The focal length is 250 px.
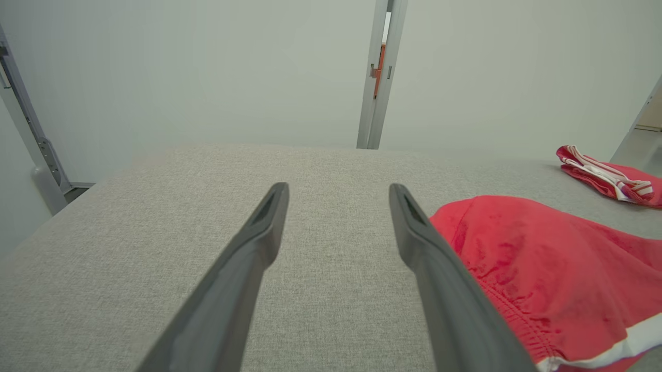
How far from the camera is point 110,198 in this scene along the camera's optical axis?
31.4 centimetres

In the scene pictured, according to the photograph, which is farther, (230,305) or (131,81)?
(131,81)

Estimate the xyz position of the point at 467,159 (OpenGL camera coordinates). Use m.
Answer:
(0.266, 0.035, -0.486)

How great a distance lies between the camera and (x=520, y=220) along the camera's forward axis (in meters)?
0.219

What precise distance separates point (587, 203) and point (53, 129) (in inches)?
51.59

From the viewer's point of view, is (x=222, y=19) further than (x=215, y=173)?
Yes

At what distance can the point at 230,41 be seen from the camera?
64.6cm

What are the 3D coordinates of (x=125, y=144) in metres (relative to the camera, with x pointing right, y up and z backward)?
(-0.636, 0.104, -0.758)

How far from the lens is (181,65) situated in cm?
66.5

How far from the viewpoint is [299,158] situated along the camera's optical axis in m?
0.432

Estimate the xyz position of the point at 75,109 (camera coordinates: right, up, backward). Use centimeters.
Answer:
(-74.4, 19.9, -69.4)

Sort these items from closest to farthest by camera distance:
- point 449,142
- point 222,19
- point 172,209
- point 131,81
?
point 172,209, point 222,19, point 131,81, point 449,142

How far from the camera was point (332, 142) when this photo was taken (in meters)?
0.809

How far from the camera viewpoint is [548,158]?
0.896 m

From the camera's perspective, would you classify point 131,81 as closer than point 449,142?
Yes

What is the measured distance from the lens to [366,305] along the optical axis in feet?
0.697

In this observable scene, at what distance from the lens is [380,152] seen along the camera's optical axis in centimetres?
48.7

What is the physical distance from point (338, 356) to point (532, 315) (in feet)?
0.439

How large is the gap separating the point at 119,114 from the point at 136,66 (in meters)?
0.162

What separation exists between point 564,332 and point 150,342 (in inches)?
11.03

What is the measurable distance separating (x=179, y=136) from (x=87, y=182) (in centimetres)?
38.6

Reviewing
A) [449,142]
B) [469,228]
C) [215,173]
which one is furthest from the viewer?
[449,142]

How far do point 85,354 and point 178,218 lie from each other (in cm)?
14.2
